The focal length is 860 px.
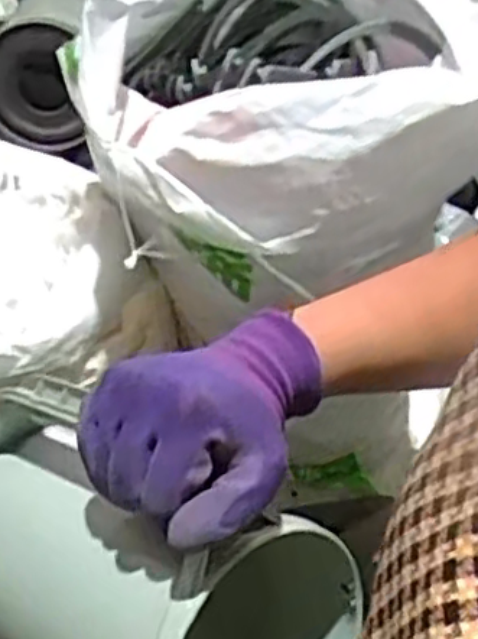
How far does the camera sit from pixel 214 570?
16.15 inches

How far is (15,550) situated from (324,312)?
0.791ft

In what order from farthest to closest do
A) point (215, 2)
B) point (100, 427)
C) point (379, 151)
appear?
point (215, 2) → point (379, 151) → point (100, 427)

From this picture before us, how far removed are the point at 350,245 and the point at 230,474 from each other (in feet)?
1.255

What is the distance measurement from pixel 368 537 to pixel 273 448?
26.49 inches

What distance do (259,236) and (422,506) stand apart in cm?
39.8

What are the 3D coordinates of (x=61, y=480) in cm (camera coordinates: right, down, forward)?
(-10.9, 9.9, 51.9)

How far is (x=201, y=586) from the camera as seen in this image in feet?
1.325

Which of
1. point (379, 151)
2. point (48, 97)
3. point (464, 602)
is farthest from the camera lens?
point (48, 97)

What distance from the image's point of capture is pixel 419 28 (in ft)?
2.664

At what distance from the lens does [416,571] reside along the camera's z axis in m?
0.309

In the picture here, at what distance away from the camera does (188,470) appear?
0.389 meters

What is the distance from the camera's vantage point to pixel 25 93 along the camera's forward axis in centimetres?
108.4

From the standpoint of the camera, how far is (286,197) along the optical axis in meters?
0.680

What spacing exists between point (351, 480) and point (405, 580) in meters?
0.770

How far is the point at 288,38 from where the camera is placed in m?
0.884

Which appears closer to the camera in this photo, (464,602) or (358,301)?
(464,602)

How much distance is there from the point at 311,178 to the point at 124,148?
14.8 centimetres

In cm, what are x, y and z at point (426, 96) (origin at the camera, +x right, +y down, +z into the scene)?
(14.6, -17.3, 69.0)

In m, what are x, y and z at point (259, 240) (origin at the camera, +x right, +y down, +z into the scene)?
(0.016, -0.062, 0.694)

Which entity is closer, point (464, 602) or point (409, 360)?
point (464, 602)

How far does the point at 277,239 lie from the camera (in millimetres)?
695

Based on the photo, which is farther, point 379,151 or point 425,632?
point 379,151
